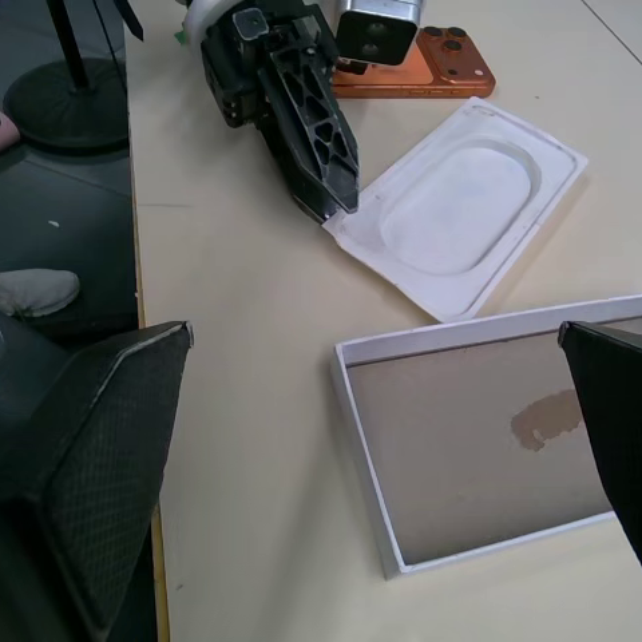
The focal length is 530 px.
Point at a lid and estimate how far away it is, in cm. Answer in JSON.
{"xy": [446, 221], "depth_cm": 30.6}
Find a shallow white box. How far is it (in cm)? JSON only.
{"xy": [472, 454], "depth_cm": 22.3}
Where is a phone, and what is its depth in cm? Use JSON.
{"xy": [446, 66], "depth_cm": 37.5}
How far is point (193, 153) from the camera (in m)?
0.317
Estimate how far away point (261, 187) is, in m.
0.307
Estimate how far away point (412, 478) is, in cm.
21.4
